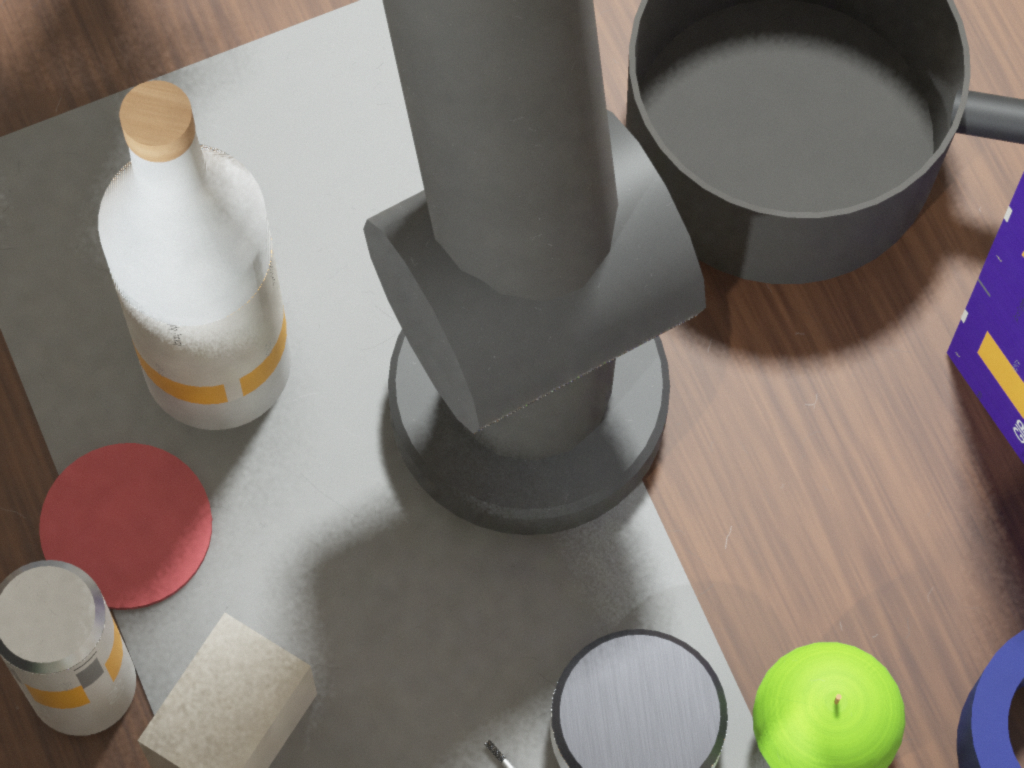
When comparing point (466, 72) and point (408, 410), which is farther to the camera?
point (408, 410)

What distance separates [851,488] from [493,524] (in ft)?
0.601

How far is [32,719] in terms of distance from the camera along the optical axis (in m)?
1.461

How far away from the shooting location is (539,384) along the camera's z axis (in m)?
1.311

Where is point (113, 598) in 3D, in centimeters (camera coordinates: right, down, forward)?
(-19.7, 10.6, 147.6)

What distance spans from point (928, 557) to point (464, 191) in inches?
15.41

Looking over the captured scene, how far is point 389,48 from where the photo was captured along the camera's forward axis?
158.2 centimetres

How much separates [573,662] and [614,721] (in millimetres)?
35

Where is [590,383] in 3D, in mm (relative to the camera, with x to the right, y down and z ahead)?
(37, 0, 1397)

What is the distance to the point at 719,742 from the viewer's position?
1.425 meters

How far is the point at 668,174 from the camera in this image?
1479mm

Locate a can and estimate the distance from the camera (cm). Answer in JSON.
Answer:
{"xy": [65, 648], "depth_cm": 133.6}

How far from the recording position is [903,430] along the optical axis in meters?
1.515

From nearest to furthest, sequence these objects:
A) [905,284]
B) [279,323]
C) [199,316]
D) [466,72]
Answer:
[466,72], [199,316], [279,323], [905,284]

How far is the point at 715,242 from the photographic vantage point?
59.47 inches

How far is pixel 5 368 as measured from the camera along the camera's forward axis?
1.522 metres

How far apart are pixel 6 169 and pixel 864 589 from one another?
0.495 m

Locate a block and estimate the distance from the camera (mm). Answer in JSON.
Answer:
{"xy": [230, 704], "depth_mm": 1404}
